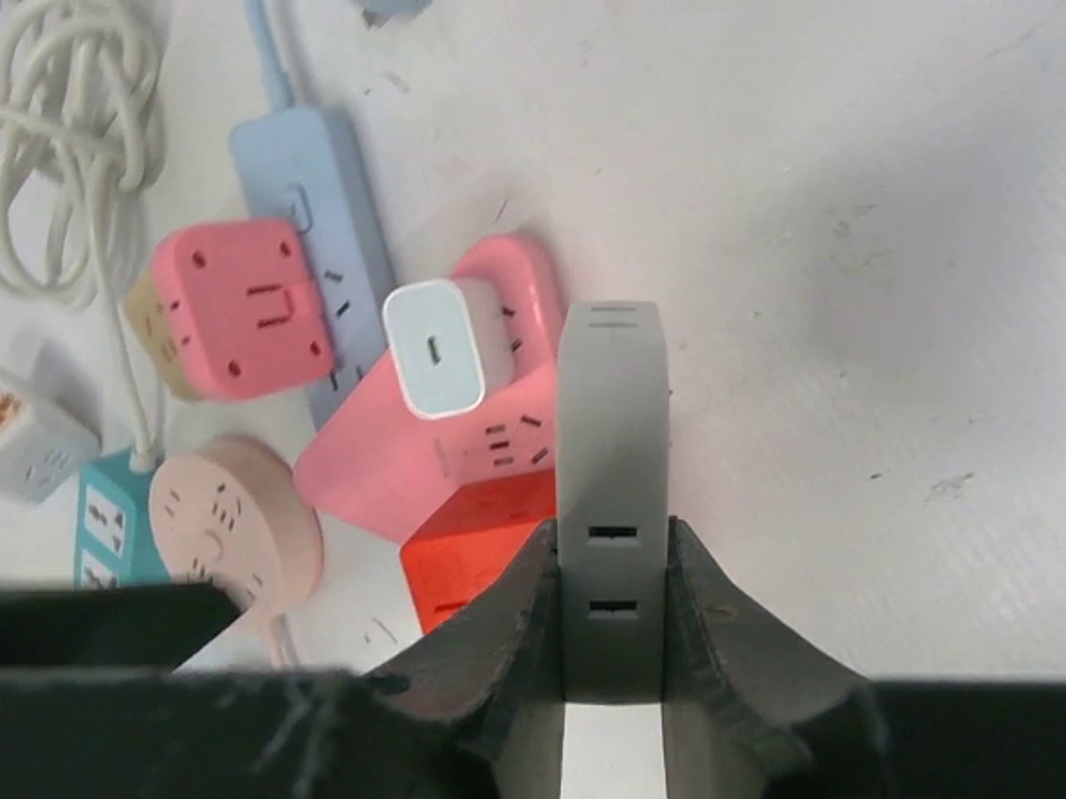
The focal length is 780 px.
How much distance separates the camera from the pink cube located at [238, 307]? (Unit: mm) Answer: 292 mm.
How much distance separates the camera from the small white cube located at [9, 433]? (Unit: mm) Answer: 425 mm.
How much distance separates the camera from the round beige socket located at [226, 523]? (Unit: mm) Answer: 402 mm.
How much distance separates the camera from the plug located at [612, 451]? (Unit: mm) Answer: 113 mm.
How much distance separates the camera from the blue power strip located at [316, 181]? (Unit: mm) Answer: 315 mm.
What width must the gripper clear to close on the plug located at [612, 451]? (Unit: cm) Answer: 1.6 cm.
